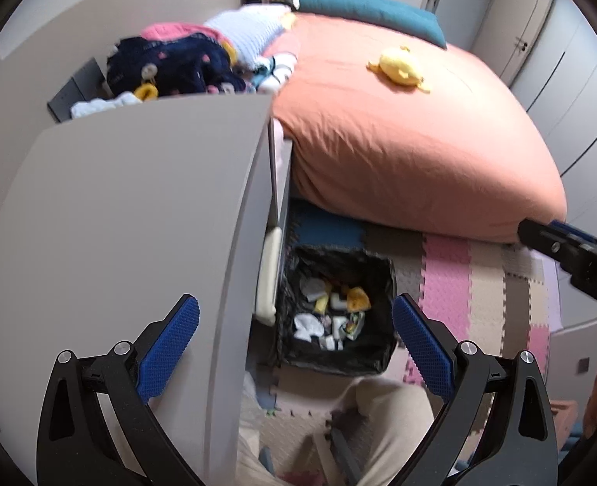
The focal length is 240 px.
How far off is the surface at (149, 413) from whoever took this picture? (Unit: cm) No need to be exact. 4
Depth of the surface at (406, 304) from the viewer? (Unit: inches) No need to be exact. 4
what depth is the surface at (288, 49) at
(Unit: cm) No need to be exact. 66
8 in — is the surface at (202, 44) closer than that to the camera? no
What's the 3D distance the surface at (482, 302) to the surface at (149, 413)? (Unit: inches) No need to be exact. 51
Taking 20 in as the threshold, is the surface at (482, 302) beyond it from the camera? yes
